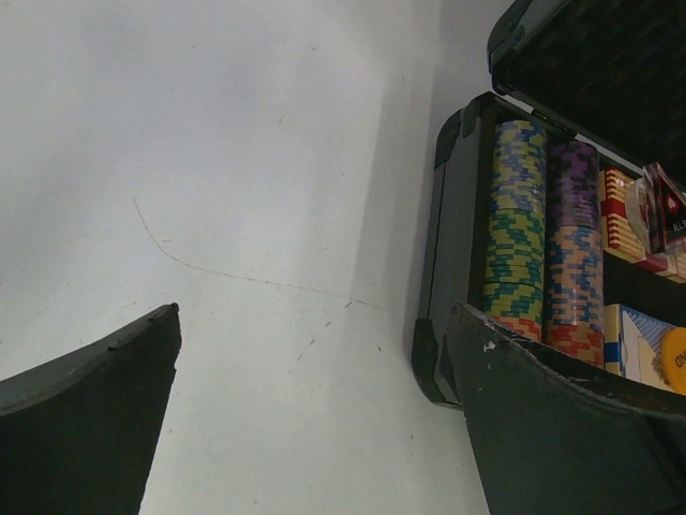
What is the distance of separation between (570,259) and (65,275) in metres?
0.292

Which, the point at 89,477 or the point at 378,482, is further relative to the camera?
the point at 378,482

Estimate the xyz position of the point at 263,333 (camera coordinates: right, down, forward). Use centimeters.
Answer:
(-4.5, 4.3, 25.9)

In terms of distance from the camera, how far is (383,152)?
0.330 meters

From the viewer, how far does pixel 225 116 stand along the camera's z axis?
0.280 m

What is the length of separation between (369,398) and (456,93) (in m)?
0.252

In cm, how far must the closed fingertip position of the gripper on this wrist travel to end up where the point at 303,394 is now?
12.8

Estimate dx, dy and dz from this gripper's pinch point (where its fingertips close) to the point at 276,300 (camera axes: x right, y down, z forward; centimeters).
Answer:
(-2.9, 0.6, 11.8)

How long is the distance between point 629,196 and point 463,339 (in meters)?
0.281

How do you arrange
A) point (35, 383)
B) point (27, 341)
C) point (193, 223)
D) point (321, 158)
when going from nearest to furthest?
point (35, 383)
point (27, 341)
point (193, 223)
point (321, 158)

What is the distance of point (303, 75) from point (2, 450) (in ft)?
0.967

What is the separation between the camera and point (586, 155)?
0.329m

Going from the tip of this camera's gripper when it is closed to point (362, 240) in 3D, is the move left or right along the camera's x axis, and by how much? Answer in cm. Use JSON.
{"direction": "right", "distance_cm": 2.3}

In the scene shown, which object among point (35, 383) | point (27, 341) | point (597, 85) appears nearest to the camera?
point (35, 383)

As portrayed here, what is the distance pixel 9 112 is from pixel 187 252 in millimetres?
114

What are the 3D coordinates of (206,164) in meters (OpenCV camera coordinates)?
(-0.081, -0.055, 0.267)

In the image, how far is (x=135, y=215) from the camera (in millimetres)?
242

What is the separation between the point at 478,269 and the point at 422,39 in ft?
0.695

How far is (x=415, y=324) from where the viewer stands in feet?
0.974

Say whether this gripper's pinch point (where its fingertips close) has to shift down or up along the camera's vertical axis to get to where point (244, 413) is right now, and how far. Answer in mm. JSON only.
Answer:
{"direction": "down", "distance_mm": 64}

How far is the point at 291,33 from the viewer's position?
318 mm

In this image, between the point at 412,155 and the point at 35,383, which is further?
the point at 412,155

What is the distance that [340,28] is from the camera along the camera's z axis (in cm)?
33.9

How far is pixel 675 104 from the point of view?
1.126 feet

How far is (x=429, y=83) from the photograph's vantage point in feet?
1.209

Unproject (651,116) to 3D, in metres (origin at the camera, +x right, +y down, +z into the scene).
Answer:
(0.228, -0.105, 0.353)

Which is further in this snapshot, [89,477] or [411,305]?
[411,305]
